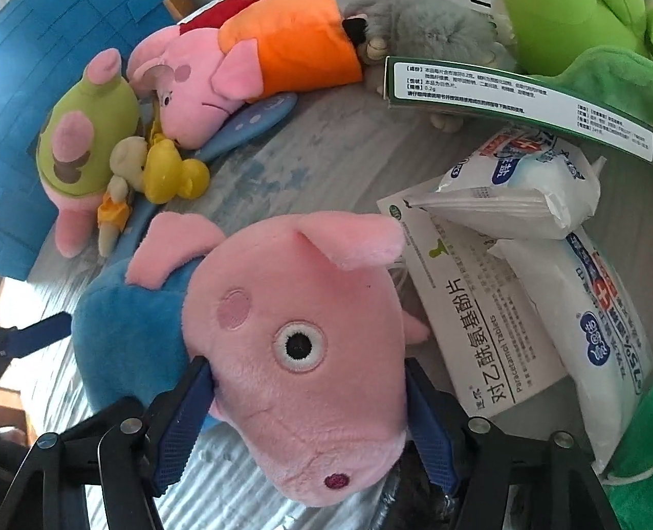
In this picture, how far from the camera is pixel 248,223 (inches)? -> Depth: 8.1 inches.
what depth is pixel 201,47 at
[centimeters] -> 20.2 centimeters or so.
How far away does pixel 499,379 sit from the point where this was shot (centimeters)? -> Estimated at 11.3 centimeters.
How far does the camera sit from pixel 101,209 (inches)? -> That's 8.6 inches.
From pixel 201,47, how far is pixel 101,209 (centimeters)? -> approx 16.4 centimeters
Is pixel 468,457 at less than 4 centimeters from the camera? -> No
